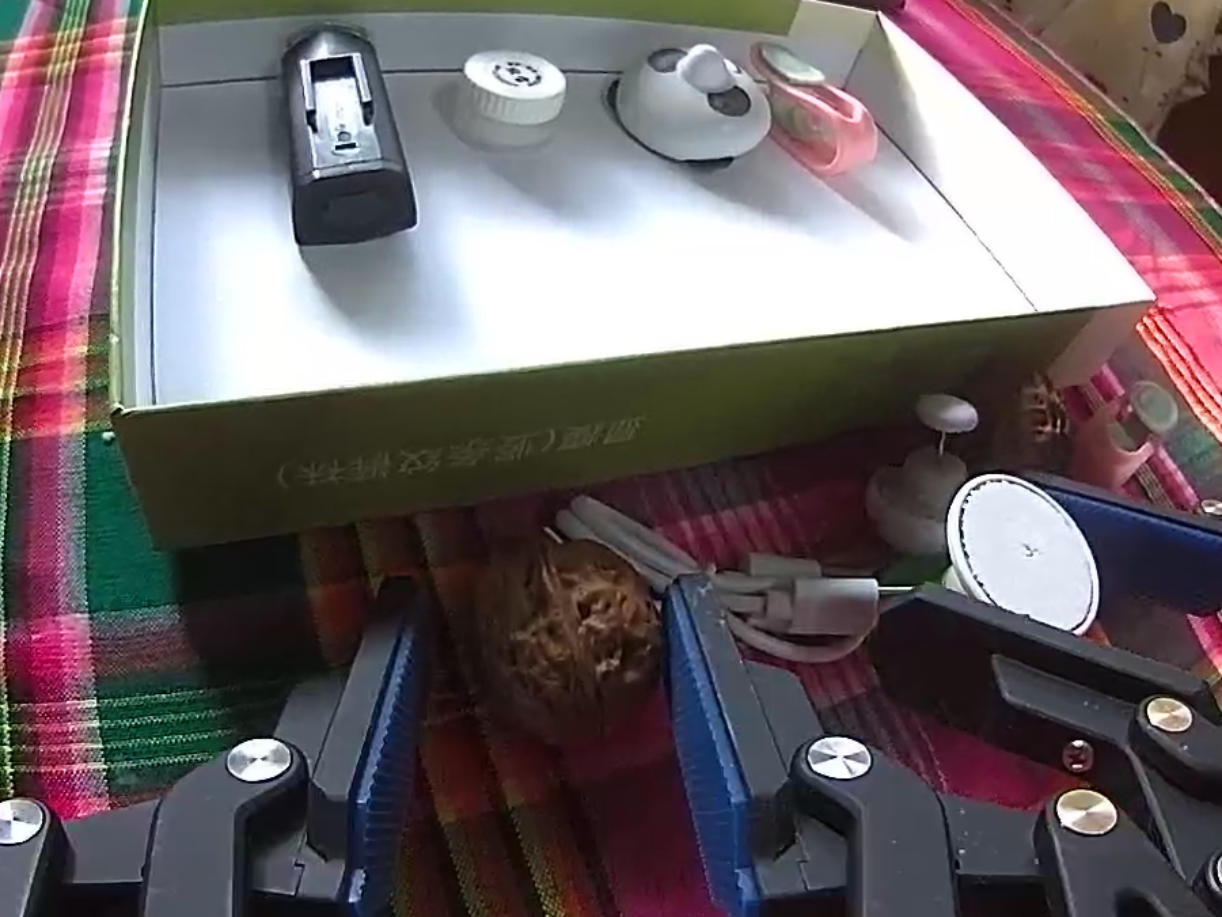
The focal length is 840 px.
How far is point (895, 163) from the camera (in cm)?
25.6
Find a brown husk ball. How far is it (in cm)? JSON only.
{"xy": [562, 648], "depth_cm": 10.7}
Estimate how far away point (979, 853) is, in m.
0.064
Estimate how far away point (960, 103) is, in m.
0.235
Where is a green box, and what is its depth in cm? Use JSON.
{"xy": [585, 311], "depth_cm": 17.9}
